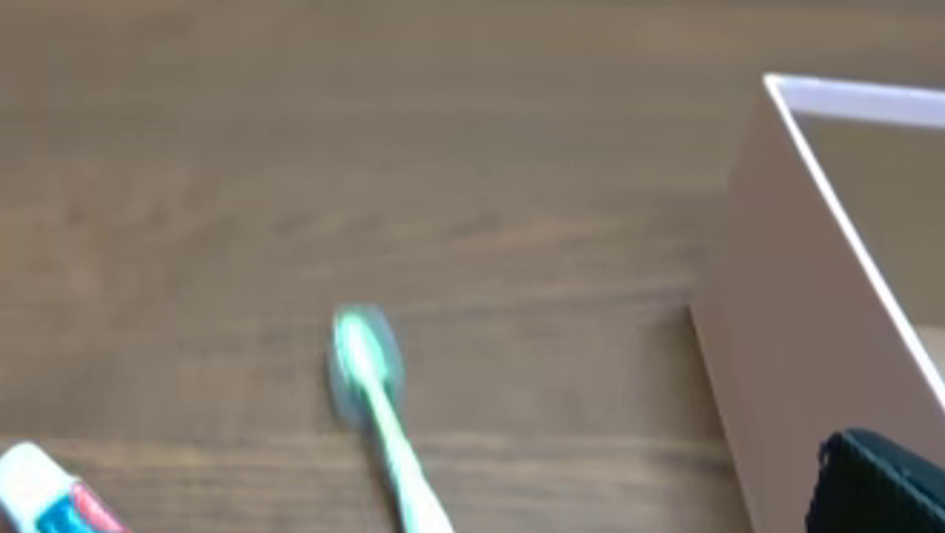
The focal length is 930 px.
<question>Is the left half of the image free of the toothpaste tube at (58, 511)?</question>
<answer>no</answer>
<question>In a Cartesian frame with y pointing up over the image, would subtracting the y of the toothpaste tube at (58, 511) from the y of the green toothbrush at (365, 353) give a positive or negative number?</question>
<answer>positive</answer>
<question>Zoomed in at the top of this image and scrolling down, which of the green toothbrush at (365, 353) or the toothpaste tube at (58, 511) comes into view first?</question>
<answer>the green toothbrush</answer>
